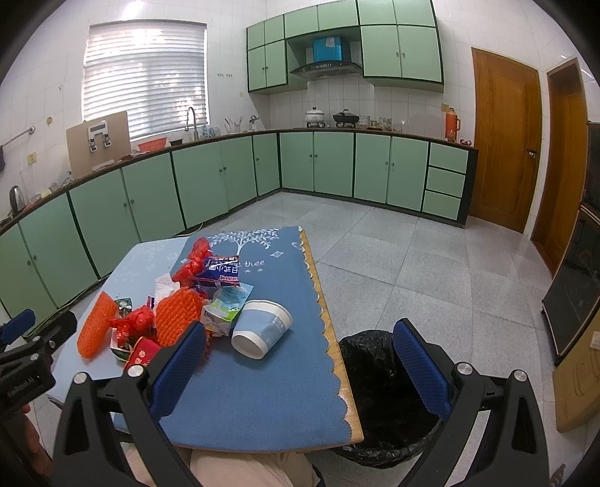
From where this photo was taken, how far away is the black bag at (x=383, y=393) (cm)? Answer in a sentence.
The black bag at (x=383, y=393) sits 54.5 centimeters from the camera.
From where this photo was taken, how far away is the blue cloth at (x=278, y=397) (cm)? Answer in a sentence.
The blue cloth at (x=278, y=397) sits 24.9 centimeters from the camera.
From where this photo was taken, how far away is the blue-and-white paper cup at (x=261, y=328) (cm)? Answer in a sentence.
The blue-and-white paper cup at (x=261, y=328) sits 29.5 centimeters from the camera.
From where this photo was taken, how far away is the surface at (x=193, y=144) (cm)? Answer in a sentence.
The surface at (x=193, y=144) sits 158.9 centimeters from the camera.
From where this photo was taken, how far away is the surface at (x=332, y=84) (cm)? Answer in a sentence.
The surface at (x=332, y=84) sits 226.0 centimeters from the camera.
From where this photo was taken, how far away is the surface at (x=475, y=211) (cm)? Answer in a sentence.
The surface at (x=475, y=211) sits 205.7 centimeters from the camera.
